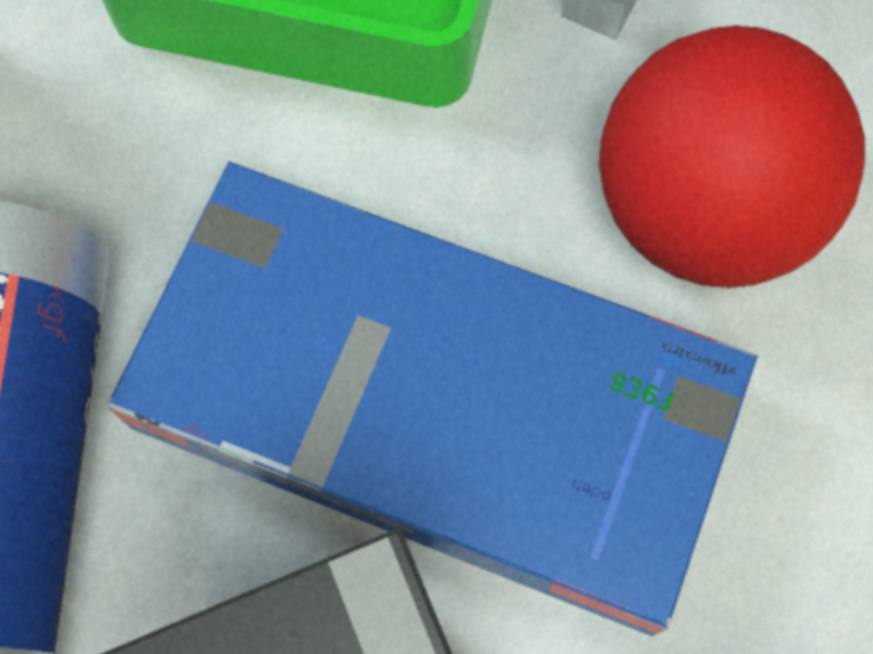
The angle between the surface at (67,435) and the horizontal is 77 degrees.
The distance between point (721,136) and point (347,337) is 0.088 m.
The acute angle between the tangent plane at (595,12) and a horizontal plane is 90 degrees.
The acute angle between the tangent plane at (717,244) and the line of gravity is 25 degrees.
